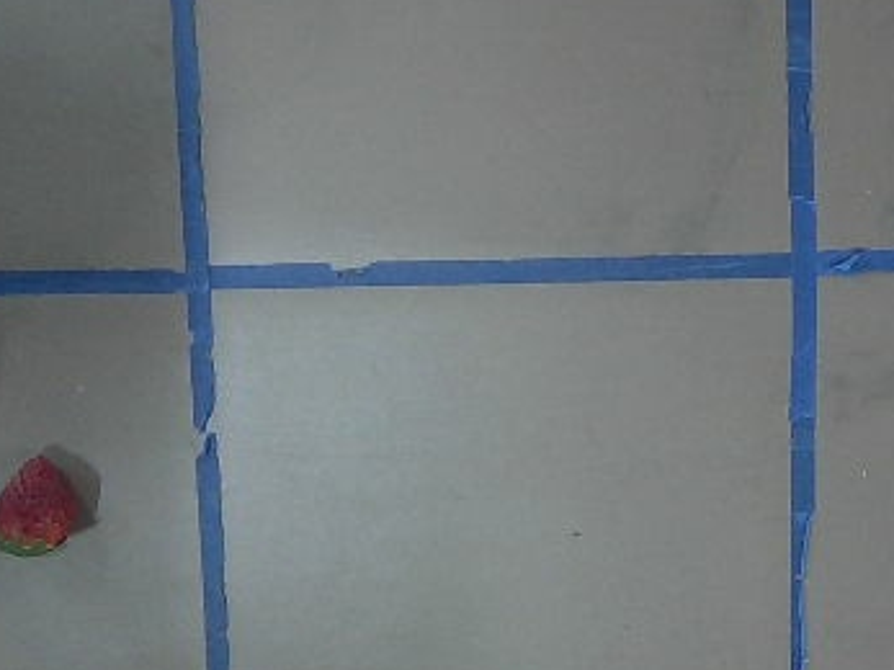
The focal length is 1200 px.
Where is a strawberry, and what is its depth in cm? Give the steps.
Position in the image: (37, 511)
Edges: (7, 485), (64, 542)
Apparent span = √((64 - 7)² + (542 - 485)²) = 81 px
Physical span ≈ 3.1 cm
Depth = focal length × physical span / apparent span = 1200 × 3.1 / 81 = 45.9 cm
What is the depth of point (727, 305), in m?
0.477
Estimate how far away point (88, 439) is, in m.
0.489
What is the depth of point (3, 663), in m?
0.499
